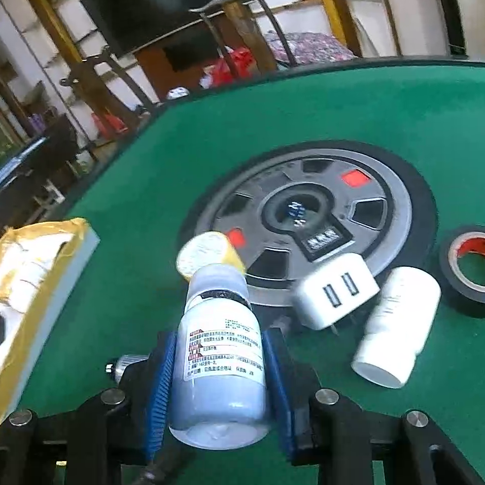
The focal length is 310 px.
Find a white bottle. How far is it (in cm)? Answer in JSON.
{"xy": [219, 405], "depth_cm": 8.1}
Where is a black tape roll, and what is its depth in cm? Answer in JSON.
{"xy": [473, 300], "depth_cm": 12.3}
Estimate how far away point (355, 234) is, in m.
0.209
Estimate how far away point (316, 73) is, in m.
0.475
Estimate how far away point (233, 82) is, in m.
0.599
